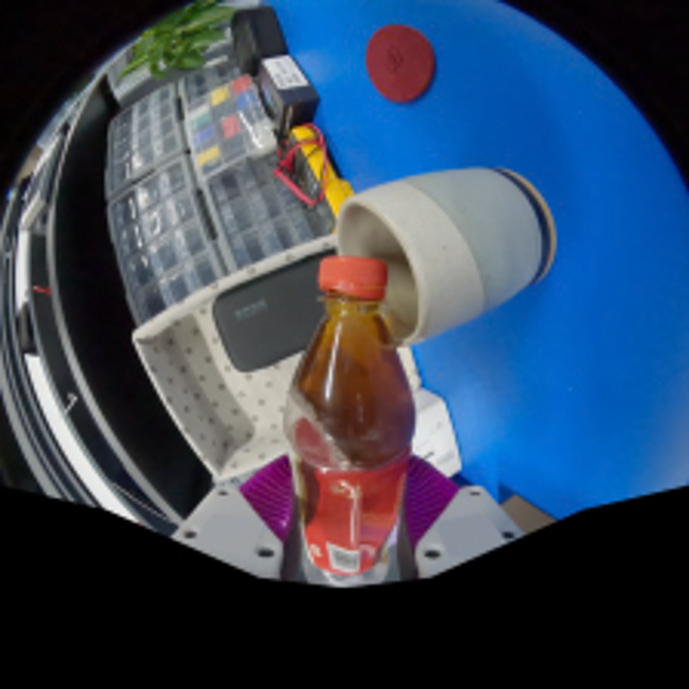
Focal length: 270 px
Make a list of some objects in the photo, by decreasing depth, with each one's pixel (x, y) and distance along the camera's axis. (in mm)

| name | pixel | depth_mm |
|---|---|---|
| clear plastic organizer box | [256, 219] | 373 |
| clear plastic organizer box | [158, 229] | 327 |
| black box | [262, 321] | 313 |
| yellow multimeter | [309, 158] | 290 |
| beige ceramic cup | [456, 244] | 89 |

